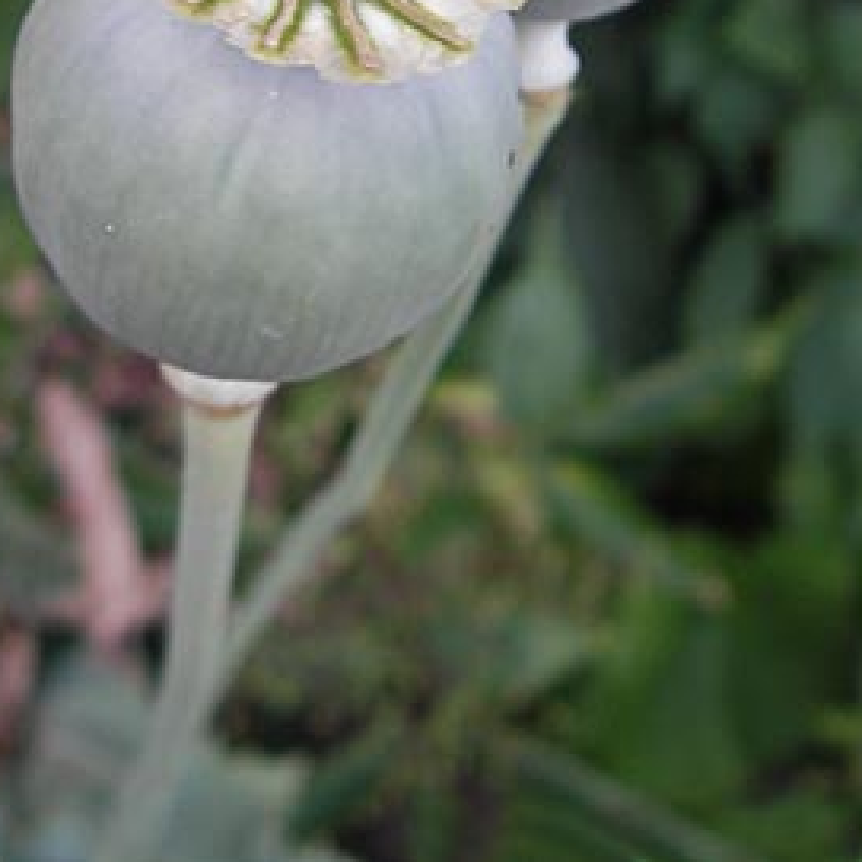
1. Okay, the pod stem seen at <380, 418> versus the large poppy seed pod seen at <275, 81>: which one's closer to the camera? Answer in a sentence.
In the comparison between the pod stem seen at <380, 418> and the large poppy seed pod seen at <275, 81>, the closer to the camera is the large poppy seed pod.
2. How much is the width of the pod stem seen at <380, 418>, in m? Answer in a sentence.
Side to side, the width of the pod stem seen at <380, 418> is about 0.005 m.
